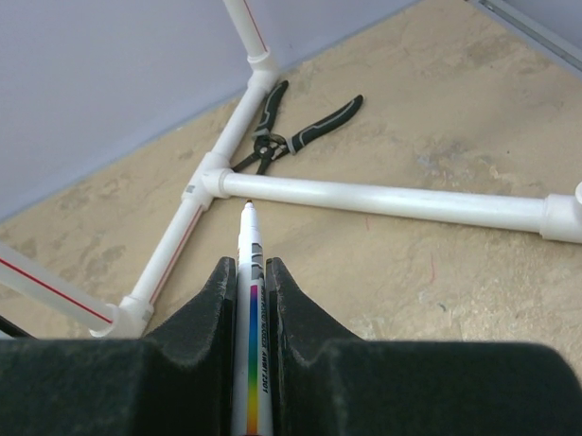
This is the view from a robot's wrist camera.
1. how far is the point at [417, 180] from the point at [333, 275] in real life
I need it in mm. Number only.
121
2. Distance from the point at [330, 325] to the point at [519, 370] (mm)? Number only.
66
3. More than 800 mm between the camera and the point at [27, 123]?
No
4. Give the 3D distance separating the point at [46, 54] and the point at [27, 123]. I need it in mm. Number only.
116
